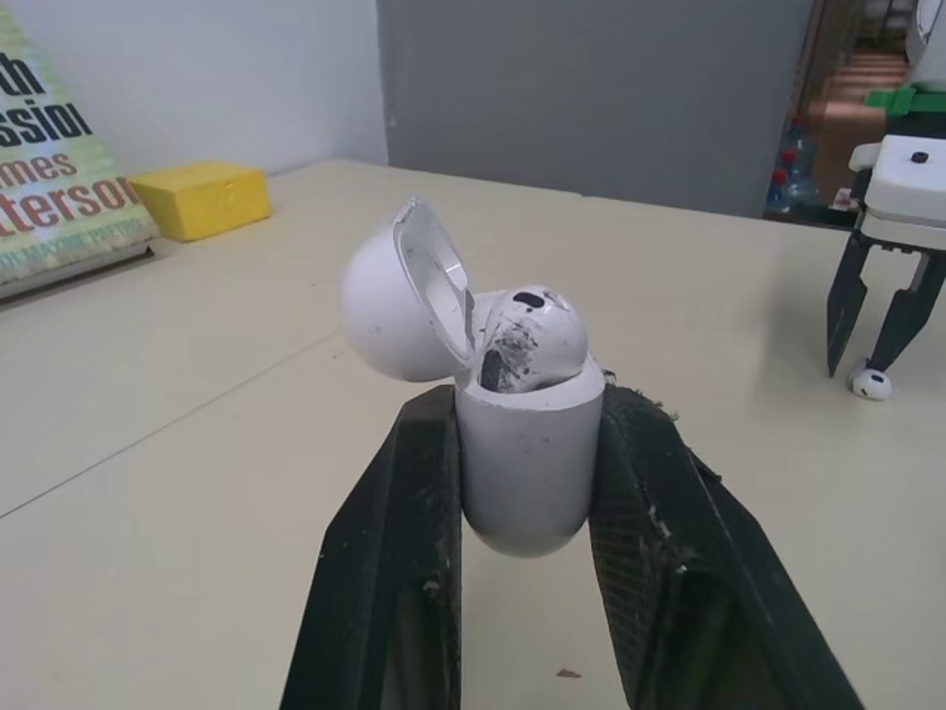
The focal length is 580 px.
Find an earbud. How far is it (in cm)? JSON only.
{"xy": [537, 336], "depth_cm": 7.2}
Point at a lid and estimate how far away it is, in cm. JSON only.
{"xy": [405, 296], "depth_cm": 6.8}
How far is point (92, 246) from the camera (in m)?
0.502
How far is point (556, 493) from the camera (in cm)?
7.7
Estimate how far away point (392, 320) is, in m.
0.069
